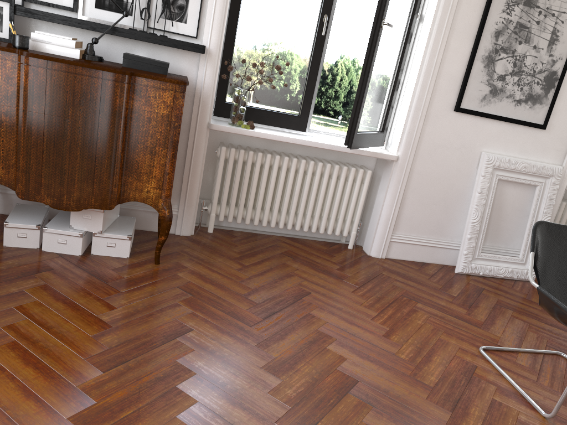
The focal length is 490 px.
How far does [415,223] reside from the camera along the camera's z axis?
428cm

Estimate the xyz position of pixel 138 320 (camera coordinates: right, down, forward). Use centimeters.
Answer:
(-76, 51, 259)

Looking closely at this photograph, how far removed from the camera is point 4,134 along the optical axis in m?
2.81

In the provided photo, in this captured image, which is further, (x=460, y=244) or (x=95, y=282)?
(x=460, y=244)

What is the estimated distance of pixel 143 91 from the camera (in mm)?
2879

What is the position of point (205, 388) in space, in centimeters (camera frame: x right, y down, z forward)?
(-35, 73, 218)

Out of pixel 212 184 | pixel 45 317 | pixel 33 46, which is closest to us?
pixel 45 317

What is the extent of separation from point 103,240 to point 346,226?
2.04 metres

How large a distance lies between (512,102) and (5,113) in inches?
146

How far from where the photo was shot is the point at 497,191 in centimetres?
434

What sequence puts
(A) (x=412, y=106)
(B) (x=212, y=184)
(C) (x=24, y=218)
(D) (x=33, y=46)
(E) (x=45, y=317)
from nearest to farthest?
(E) (x=45, y=317)
(D) (x=33, y=46)
(C) (x=24, y=218)
(A) (x=412, y=106)
(B) (x=212, y=184)

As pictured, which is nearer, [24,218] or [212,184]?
[24,218]

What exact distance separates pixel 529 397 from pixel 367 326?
939mm

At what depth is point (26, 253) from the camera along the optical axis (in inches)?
121

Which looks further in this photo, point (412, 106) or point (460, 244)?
point (460, 244)

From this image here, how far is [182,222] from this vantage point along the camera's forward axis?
383 centimetres

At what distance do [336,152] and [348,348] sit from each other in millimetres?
2062

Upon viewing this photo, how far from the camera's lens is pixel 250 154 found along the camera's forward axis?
154 inches

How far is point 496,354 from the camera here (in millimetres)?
3029

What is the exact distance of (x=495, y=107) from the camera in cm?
404

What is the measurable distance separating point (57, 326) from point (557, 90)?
412 centimetres

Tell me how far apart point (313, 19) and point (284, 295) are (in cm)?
215

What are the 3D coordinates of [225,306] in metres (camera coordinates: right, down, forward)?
(-0.35, 0.50, 2.92)
